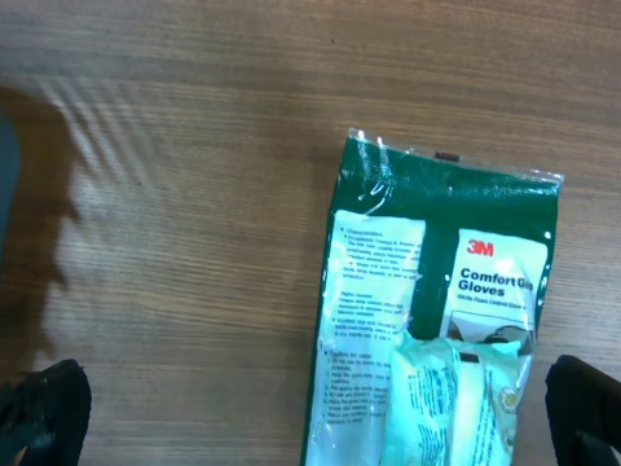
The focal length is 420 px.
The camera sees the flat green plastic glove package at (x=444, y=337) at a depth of 23 cm.
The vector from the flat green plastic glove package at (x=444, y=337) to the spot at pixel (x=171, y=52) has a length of 23 cm.
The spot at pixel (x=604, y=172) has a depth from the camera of 26 cm.
